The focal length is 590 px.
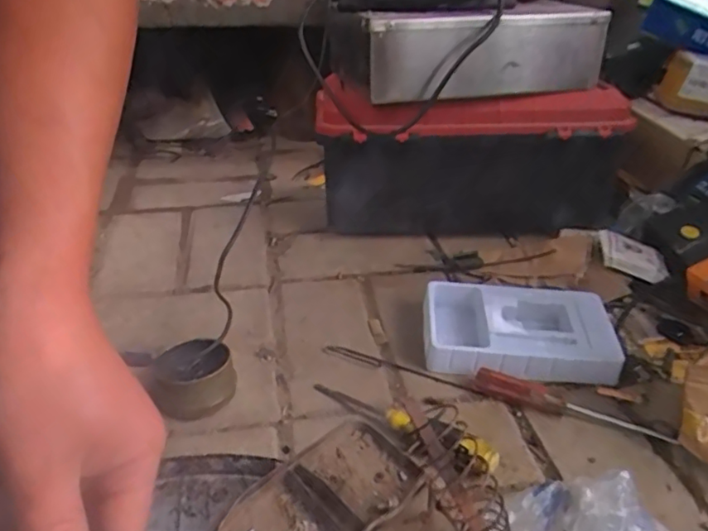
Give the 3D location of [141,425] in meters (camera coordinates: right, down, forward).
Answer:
(-0.094, 0.071, 0.266)

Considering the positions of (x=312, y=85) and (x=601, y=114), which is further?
(x=312, y=85)

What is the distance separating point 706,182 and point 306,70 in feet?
2.154

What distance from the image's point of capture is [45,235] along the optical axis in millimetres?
263

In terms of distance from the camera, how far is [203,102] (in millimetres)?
1002

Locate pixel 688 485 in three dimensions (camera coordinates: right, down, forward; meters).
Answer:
(0.256, 0.169, 0.452)

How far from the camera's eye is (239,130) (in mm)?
1046

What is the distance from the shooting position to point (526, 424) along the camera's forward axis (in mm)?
501

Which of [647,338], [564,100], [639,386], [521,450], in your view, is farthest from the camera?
[564,100]

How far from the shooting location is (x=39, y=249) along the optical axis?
260 millimetres

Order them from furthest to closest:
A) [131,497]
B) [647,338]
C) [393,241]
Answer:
1. [393,241]
2. [647,338]
3. [131,497]

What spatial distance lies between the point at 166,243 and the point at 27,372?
497 mm

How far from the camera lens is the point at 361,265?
2.279 ft

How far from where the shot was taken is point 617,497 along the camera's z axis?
14.07 inches

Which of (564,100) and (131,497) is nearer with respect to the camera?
(131,497)

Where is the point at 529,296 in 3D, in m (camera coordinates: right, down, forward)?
(0.180, 0.032, 0.608)

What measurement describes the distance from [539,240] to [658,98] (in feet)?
1.173

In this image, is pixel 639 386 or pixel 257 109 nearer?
pixel 639 386

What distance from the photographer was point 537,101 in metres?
0.675

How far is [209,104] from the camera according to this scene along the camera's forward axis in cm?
100.2

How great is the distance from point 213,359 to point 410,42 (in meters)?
0.370

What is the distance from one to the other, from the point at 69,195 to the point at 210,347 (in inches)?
10.20

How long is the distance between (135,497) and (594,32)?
660 mm
